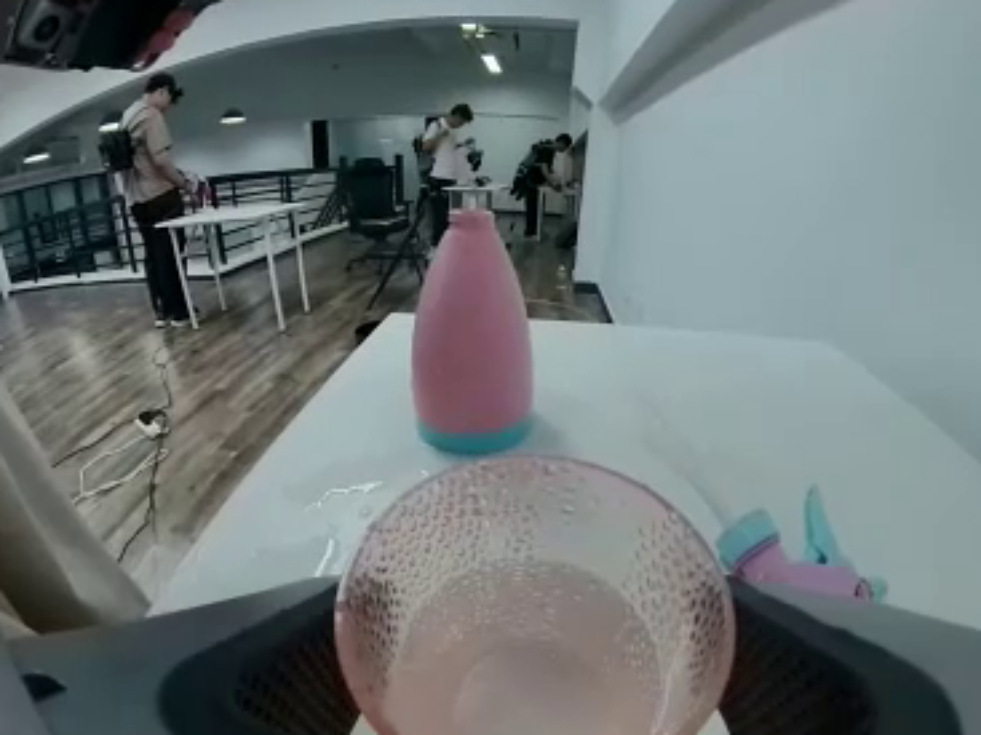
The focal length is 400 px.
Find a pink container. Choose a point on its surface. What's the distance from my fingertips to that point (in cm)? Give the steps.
Where the fingertips would meet: pixel (515, 576), depth ≈ 10.7 cm
Pink container: pixel (474, 340), depth ≈ 23.9 cm
Forward = object depth - fingertip depth = 23.9 - 10.7 = 13.2 cm
Right of the fingertips ≈ -3.3 cm
Down from the fingertips ≈ -8.0 cm
Total distance = sqrt(forward^2 + right^2 + down^2) = sqrt(13.2^2 + (-3.3)^2 + (-8.0)^2) = 15.8 cm
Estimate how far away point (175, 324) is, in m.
2.408
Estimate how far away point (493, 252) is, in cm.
23.5
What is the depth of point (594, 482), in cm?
8.9
